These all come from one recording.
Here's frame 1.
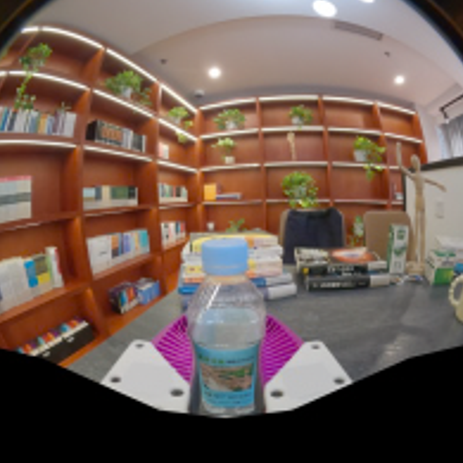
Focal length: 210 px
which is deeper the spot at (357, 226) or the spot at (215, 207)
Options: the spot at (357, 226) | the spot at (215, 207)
the spot at (215, 207)
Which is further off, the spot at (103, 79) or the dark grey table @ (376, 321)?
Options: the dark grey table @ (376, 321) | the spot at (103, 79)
the spot at (103, 79)
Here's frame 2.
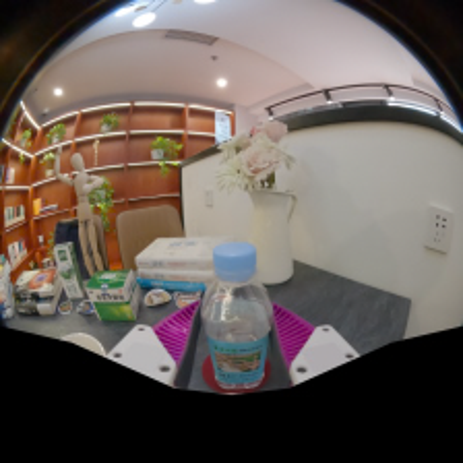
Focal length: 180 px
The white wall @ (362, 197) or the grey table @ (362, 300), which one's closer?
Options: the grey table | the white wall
the grey table
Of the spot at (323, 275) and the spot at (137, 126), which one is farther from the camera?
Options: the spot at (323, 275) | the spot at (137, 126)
the spot at (137, 126)
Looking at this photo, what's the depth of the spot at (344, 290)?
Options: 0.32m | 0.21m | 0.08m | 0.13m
0.32m
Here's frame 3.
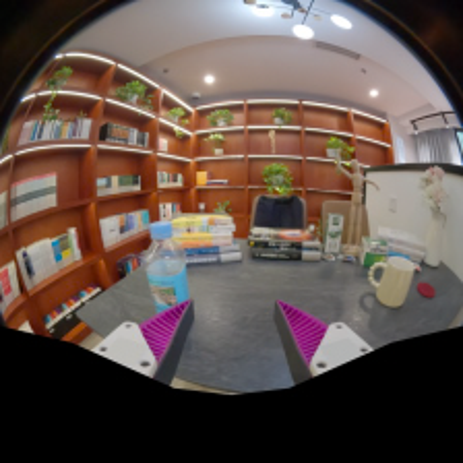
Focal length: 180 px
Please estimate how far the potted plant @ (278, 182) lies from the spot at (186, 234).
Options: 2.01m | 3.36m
2.01m
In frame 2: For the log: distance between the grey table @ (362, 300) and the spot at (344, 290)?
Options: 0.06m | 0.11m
0.06m
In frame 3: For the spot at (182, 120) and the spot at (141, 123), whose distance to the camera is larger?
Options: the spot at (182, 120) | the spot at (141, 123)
the spot at (182, 120)
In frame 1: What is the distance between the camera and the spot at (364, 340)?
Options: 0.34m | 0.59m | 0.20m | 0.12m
0.20m
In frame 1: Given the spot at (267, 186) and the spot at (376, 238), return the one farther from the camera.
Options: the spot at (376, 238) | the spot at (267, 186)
the spot at (267, 186)
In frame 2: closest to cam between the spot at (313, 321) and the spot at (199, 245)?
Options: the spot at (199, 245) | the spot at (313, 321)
the spot at (313, 321)
